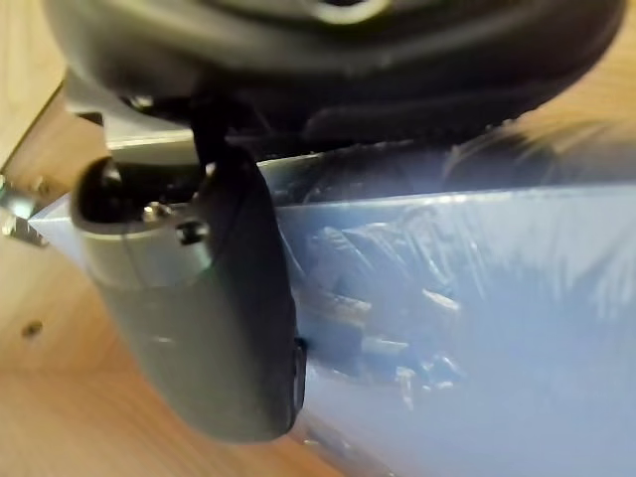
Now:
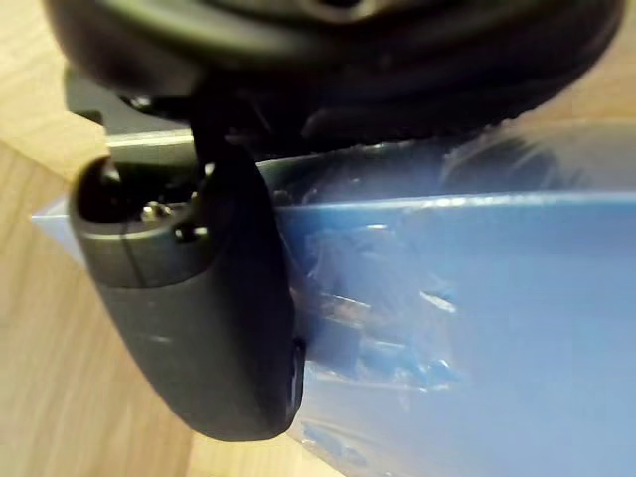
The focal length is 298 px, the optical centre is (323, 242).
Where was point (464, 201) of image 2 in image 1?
moved
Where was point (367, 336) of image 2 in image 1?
moved
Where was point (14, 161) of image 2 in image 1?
hidden
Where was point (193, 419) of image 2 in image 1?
on the gripper
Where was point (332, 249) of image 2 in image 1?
moved
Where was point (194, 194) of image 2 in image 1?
on the gripper
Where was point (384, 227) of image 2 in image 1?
moved
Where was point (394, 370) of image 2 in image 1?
moved
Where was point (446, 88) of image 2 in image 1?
on the gripper
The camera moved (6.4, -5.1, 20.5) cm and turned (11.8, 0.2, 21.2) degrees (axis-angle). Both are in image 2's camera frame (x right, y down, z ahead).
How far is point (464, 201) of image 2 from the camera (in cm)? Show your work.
Match in image 1: it moved, so can't triangulate
Depth by eye ≈ 5.3 cm
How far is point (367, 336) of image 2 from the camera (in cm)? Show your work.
Match in image 1: it moved, so can't triangulate
Depth by eye ≈ 8.8 cm
